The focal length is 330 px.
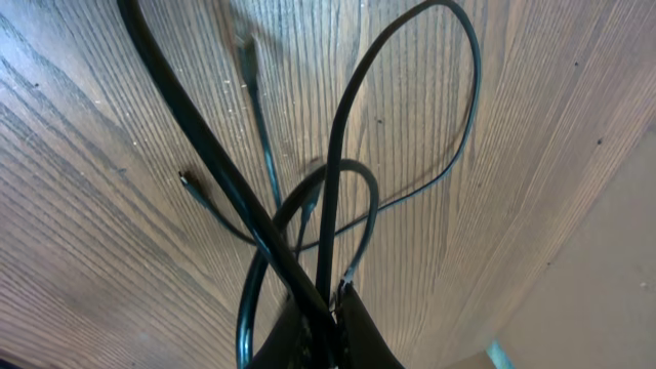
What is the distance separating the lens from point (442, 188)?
13.78 inches

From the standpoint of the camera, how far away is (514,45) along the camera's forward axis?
0.843 feet

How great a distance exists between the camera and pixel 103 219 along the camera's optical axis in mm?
244

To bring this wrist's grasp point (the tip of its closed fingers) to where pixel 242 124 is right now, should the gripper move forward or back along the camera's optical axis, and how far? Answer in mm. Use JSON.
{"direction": "forward", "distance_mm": 134}

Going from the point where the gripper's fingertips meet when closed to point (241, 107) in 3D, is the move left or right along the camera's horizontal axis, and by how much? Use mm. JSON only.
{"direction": "left", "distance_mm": 57}

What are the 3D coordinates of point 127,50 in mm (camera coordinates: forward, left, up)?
(178, 109, 72)

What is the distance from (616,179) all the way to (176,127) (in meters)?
0.557

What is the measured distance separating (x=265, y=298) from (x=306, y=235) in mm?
126

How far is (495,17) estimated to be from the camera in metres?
0.236

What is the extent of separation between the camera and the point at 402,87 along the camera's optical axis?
0.823 feet

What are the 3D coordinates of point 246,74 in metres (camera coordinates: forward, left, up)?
(0.207, 0.052, 0.069)

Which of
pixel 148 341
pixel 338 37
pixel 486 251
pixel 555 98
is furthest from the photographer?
pixel 486 251

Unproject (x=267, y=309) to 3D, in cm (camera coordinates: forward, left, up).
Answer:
(40.0, 7.5, -14.9)

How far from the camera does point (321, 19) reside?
200 millimetres

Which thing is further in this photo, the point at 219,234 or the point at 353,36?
the point at 219,234

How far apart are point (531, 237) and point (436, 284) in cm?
16.3

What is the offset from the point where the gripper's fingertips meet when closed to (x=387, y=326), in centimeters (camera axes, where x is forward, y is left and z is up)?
(46.5, -10.0, -20.5)

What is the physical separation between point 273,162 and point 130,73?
0.360 ft

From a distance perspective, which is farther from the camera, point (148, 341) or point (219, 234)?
point (148, 341)

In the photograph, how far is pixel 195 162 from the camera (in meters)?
0.238

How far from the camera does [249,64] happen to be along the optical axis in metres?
0.204

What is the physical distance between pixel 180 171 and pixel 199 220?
0.054 meters

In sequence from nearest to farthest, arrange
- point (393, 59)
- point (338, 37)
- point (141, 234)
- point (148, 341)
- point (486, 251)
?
point (338, 37)
point (393, 59)
point (141, 234)
point (148, 341)
point (486, 251)

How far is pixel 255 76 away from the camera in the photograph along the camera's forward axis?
0.688 feet

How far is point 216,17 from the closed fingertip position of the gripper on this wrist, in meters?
0.164

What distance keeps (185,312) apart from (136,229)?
0.446 feet

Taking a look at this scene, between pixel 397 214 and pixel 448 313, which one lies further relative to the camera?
pixel 448 313
